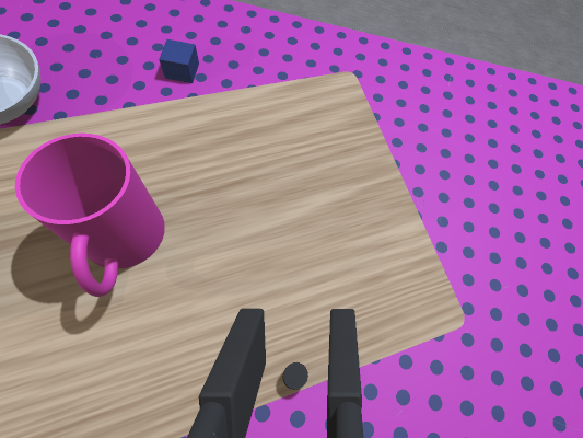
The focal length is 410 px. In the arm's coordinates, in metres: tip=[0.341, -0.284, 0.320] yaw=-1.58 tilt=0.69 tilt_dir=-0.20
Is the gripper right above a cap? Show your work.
Cap: at (295, 376)
Spot straight below the gripper: (277, 376)
Offset right in the picture ≈ 0.015 m
Offset up in the picture ≈ 0.000 m
Picture right, in the arm's axes = (cos(yaw), sin(yaw)) = (cos(-1.58), sin(-1.58)) = (-0.009, -1.000)
Picture up, in the arm's axes = (-sin(yaw), cos(yaw)) = (1.000, -0.009)
Move = offset right × picture right + offset up × picture up = 0.015 × (-0.009, -1.000) + 0.000 × (1.000, -0.009) = (0.000, -0.015) m
Goal = tip + move = (0.341, -0.284) + (0.000, -0.015) = (0.341, -0.299) m
Distance to move = √(0.000² + (-0.015)²) = 0.015 m
Lined up (within 0.02 m)? 0.015 < 0.02, so yes
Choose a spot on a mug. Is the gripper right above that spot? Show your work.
Mug: at (83, 189)
Spot straight below the gripper: (277, 376)
Offset right in the picture ≈ -0.177 m
Offset up in the picture ≈ 0.148 m
Picture right, in the arm's axes = (cos(yaw), sin(yaw)) = (cos(-1.58), sin(-1.58)) = (-0.009, -1.000)
Picture up, in the arm's axes = (-sin(yaw), cos(yaw)) = (1.000, -0.009)
Move = offset right × picture right + offset up × picture up = -0.177 × (-0.009, -1.000) + 0.148 × (1.000, -0.009) = (0.150, 0.176) m
Goal = tip + move = (0.341, -0.284) + (0.150, 0.176) = (0.491, -0.108) m
Distance to move = √(0.150² + 0.176²) = 0.231 m
Lined up (within 0.02 m)? 0.231 ≥ 0.02, so no
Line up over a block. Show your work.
Block: at (179, 60)
Spot straight below the gripper: (277, 376)
Offset right in the picture ≈ -0.125 m
Offset up in the picture ≈ 0.315 m
Picture right, in the arm's axes = (cos(yaw), sin(yaw)) = (cos(-1.58), sin(-1.58)) = (-0.009, -1.000)
Picture up, in the arm's axes = (-sin(yaw), cos(yaw)) = (1.000, -0.009)
Move = offset right × picture right + offset up × picture up = -0.125 × (-0.009, -1.000) + 0.315 × (1.000, -0.009) = (0.316, 0.122) m
Goal = tip + move = (0.341, -0.284) + (0.316, 0.122) = (0.657, -0.162) m
Distance to move = √(0.316² + 0.122²) = 0.339 m
Lined up to begin with (within 0.02 m)? 0.339 ≥ 0.02, so no
